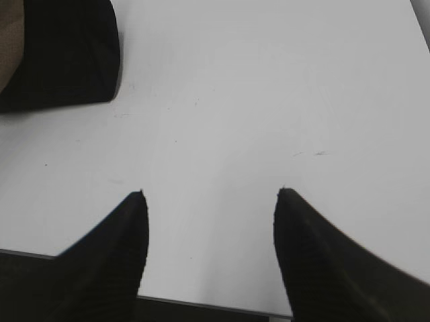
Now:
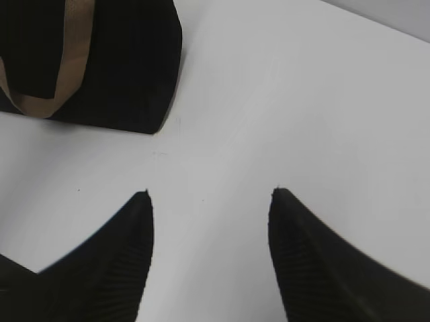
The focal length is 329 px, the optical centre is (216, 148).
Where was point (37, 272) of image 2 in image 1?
[14, 252]
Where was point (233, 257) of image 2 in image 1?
[221, 181]
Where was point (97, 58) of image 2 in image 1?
[34, 18]
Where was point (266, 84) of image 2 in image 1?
[206, 41]
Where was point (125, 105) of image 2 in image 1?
[73, 70]
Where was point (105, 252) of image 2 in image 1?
on the gripper
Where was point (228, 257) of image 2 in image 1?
[216, 182]
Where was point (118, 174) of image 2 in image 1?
[82, 142]
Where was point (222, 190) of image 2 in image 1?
[193, 130]
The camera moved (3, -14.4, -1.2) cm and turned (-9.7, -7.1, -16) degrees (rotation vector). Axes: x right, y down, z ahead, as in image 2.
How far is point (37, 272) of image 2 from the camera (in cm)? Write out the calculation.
Match in image 1: (14, 252)
Lens distortion: small
Corrected for the turn = (14, 252) rotated by (9.7, 7.1, 16) degrees = (59, 141)
Parallax in y = 141 − 272 = -131 px
Pixels from centre = 141 − 148 = -7 px
Depth = (focal length × move down − pixels from centre × move ahead) ÷ parallax = (329 × (-14.4) − (-7) × (-1.2)) ÷ (-131) = (-4737.6 − 8.4) ÷ (-131) = -4746 ÷ (-131) = 36.2 cm
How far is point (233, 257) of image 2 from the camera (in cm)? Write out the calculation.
Match in image 1: (221, 181)
Lens distortion: small
Corrected for the turn = (221, 181) rotated by (9.7, 7.1, 16) degrees = (260, 132)
Parallax in y = 132 − 257 = -125 px
Pixels from centre = 132 − 148 = -16 px
Depth = (focal length × move down − pixels from centre × move ahead) ÷ parallax = (329 × (-14.4) − (-16) × (-1.2)) ÷ (-125) = (-4737.6 − 19.2) ÷ (-125) = -4756.8 ÷ (-125) = 38.1 cm
